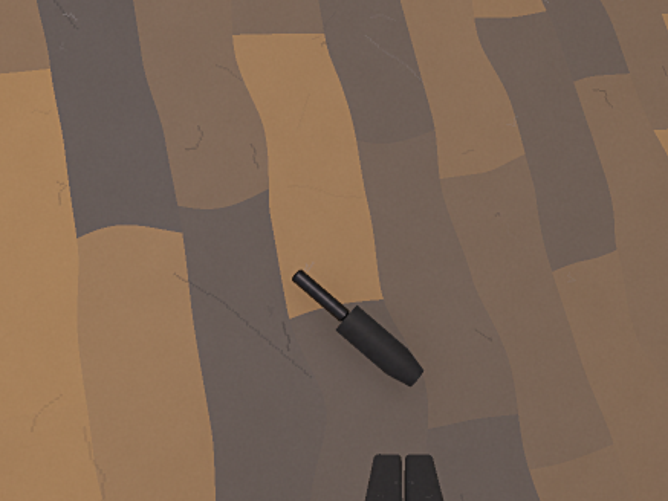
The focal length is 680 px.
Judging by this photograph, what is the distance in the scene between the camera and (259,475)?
0.568 ft

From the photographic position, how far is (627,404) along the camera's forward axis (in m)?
0.194

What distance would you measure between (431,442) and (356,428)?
2.1 cm

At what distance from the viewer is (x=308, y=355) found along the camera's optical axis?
184 mm

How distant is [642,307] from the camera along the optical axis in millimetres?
204

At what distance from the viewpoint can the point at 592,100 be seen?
0.225 metres

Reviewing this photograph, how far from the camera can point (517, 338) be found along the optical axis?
19.5 cm

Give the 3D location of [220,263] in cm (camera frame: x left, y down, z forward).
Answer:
(3.0, 0.3, 18.7)

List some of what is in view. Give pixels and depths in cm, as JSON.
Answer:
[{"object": "plug", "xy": [366, 333], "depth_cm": 17.9}]

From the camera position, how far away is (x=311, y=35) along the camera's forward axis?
21.3 centimetres

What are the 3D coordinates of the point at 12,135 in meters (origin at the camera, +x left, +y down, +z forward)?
(0.085, -0.031, 0.189)

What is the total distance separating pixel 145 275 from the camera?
0.183 m
